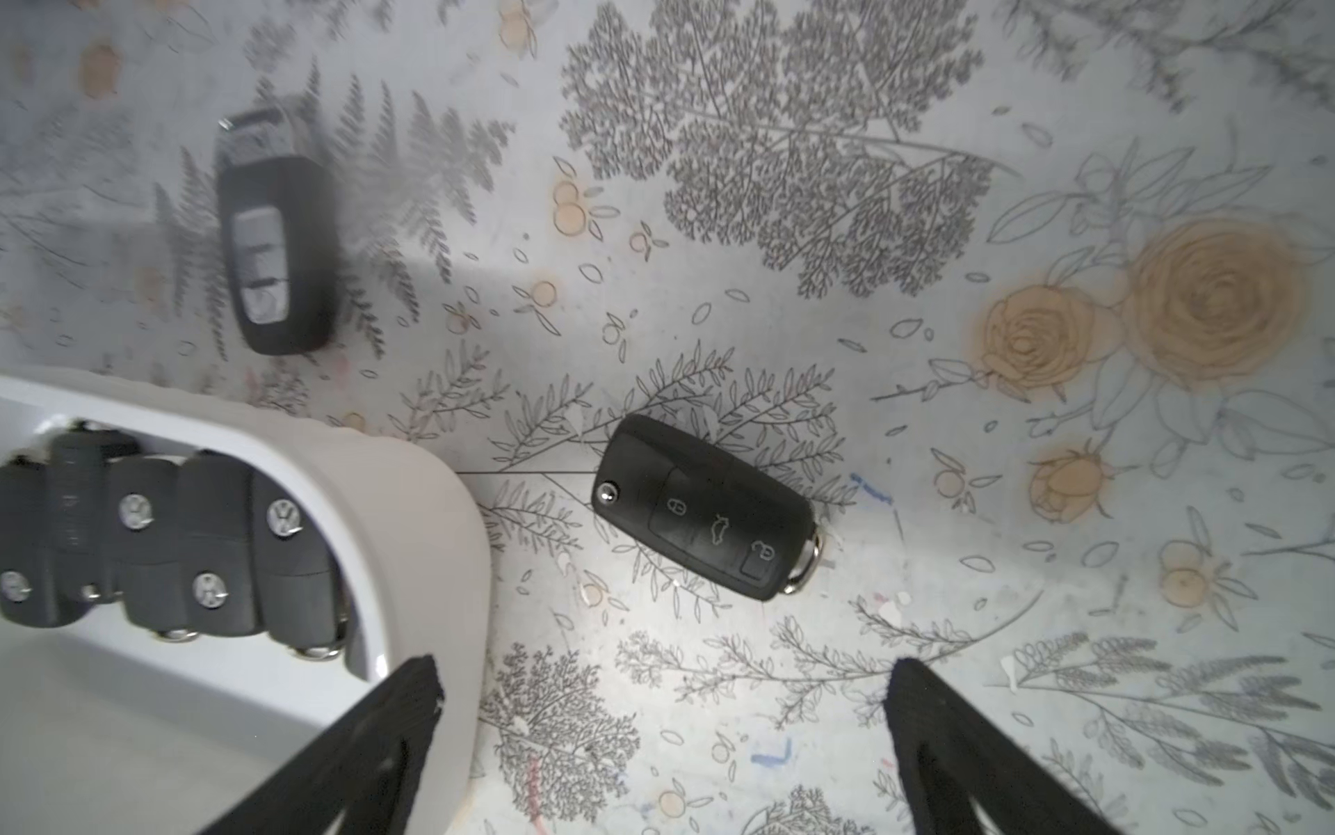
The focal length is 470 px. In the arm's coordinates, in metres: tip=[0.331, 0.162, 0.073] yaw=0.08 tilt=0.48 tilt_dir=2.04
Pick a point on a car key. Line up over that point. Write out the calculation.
Car key: pixel (730, 523)
Where the gripper would land: (698, 579)
Offset right in the picture ≈ 0.012 m
Offset up in the picture ≈ 0.021 m
Picture right, in the arm's axes = (cos(yaw), sin(yaw)) = (cos(0.08), sin(0.08)) = (0.997, 0.080)
Picture up, in the arm's axes = (-sin(yaw), cos(yaw)) = (-0.080, 0.997)
Move = offset right · picture right + offset up · picture up = 0.012 · (0.997, 0.080) + 0.021 · (-0.080, 0.997) = (0.010, 0.022) m
Target = tip + move = (0.331, 0.162) + (0.010, 0.022) = (0.341, 0.184) m
Length of the move = √(0.010² + 0.022²) = 0.024 m
Lined up before moving (within 0.02 m)? 0.024 ≥ 0.02, so no
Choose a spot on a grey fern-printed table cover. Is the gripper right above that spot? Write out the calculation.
Grey fern-printed table cover: pixel (939, 248)
Where the gripper would land: (698, 579)
Offset right in the picture ≈ 0.069 m
Offset up in the picture ≈ 0.095 m
Picture right, in the arm's axes = (cos(yaw), sin(yaw)) = (cos(0.08), sin(0.08)) = (0.997, 0.080)
Picture up, in the arm's axes = (-sin(yaw), cos(yaw)) = (-0.080, 0.997)
Move = offset right · picture right + offset up · picture up = 0.069 · (0.997, 0.080) + 0.095 · (-0.080, 0.997) = (0.061, 0.100) m
Target = tip + move = (0.331, 0.162) + (0.061, 0.100) = (0.392, 0.262) m
Length of the move = √(0.061² + 0.100²) = 0.117 m
Lined up (within 0.02 m)? 0.117 ≥ 0.02, so no
